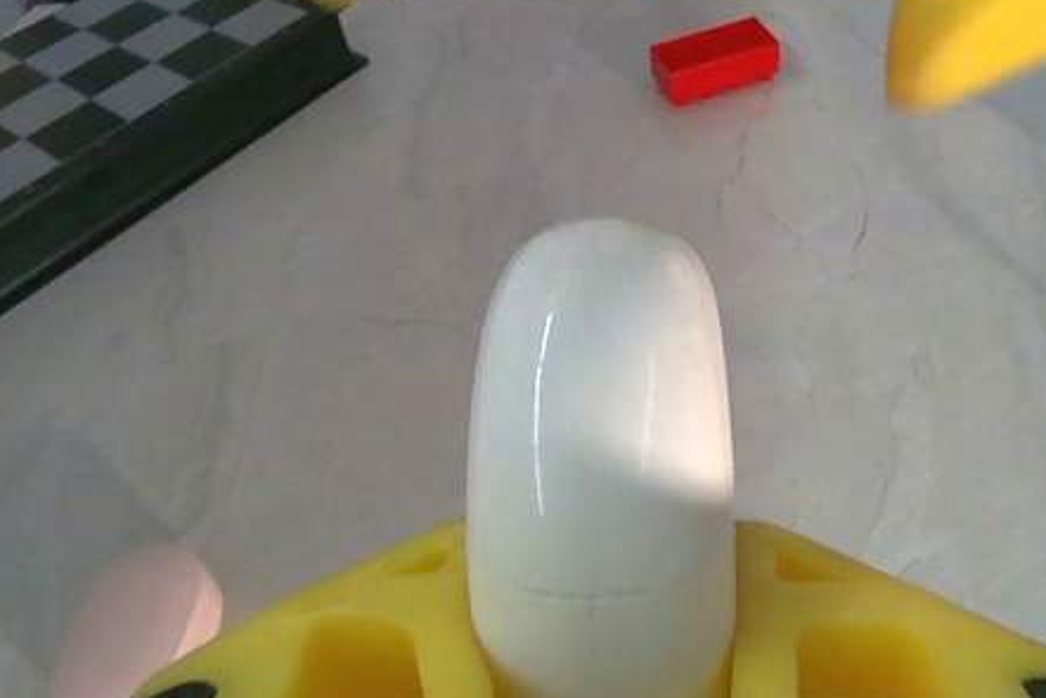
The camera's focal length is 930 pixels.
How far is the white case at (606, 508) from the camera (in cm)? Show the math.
Actual size ≈ 1.9 cm
Edge pixels: (467, 508), (732, 508)
Apparent size = 732 - 467 = 265 px
Depth = focal length * actual size / apparent size = 930 * 1.9 / 265 = 6.7 cm
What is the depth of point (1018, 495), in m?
0.32
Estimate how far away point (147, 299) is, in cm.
43.9
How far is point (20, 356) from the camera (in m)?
0.42
